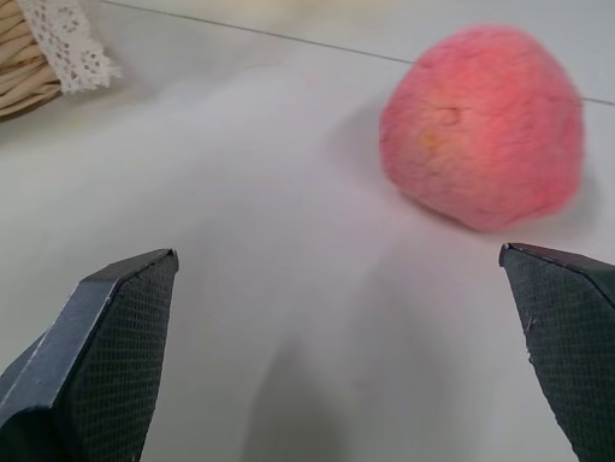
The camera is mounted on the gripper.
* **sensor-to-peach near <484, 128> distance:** 13.9cm
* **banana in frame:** No
